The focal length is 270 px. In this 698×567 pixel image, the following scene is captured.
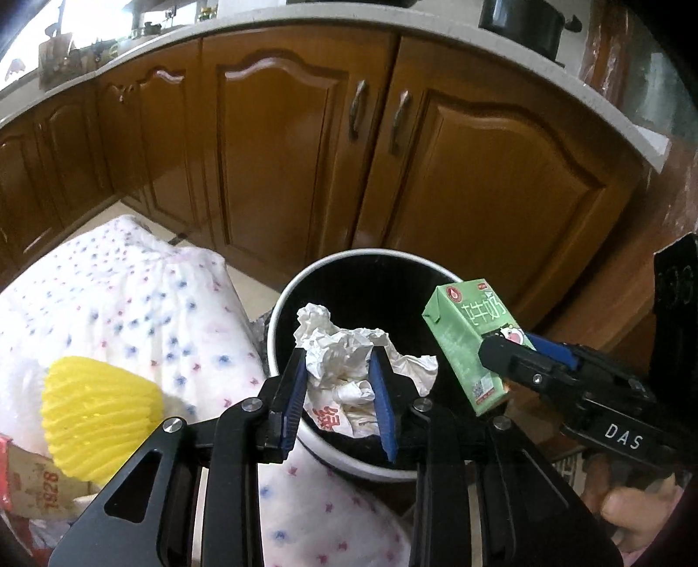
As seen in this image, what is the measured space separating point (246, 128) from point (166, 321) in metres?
0.472

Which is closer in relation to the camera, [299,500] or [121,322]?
[299,500]

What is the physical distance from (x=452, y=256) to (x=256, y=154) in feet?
1.497

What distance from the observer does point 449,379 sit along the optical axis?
0.250 metres

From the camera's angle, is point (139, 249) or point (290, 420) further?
point (139, 249)

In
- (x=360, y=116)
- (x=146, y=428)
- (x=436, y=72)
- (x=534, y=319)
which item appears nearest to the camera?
(x=146, y=428)

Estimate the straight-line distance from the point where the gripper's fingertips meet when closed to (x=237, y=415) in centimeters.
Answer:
6.6

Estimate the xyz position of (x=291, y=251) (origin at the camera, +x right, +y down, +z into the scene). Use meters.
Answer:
(-0.113, -0.089, 0.666)

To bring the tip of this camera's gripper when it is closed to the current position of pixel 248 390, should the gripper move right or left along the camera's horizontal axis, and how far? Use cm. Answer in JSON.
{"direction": "left", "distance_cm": 5.9}

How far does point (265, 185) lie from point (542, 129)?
55.7 centimetres

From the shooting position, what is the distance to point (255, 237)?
2.296ft

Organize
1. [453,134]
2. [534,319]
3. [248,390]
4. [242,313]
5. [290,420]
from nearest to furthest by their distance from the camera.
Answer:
[290,420] → [248,390] → [242,313] → [453,134] → [534,319]

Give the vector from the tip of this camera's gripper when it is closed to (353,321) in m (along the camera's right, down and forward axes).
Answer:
(0.018, 0.001, 0.155)

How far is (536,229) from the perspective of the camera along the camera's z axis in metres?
0.351

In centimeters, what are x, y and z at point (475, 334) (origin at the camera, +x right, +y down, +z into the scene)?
(8.3, 2.8, 14.4)

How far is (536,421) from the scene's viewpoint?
46.2 centimetres

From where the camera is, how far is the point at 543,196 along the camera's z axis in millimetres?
312

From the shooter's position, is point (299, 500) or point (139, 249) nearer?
point (299, 500)

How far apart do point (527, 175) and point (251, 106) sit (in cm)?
52.2

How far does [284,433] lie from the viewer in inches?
2.81

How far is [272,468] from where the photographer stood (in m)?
0.133

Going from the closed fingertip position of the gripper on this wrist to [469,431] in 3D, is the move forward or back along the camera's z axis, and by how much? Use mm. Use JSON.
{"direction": "back", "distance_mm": 64}

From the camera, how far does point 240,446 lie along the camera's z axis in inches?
2.33

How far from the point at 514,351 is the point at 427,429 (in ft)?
0.254

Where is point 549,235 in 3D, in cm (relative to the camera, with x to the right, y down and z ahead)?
(36.0, -8.7, 34.4)

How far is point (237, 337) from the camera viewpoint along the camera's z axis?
19.9cm

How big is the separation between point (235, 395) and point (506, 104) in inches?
18.35
